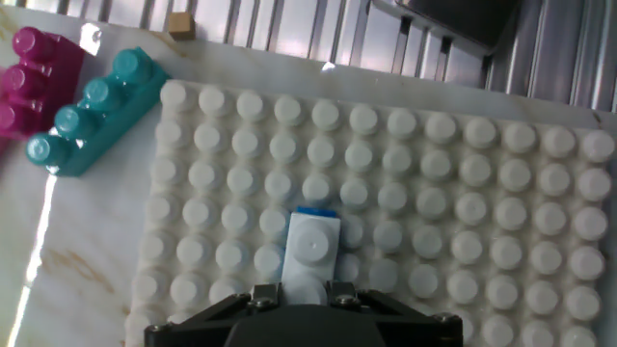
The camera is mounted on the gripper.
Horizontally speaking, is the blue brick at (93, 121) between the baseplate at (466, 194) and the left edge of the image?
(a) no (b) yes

b

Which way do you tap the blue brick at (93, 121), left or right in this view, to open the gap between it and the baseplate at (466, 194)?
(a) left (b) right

a

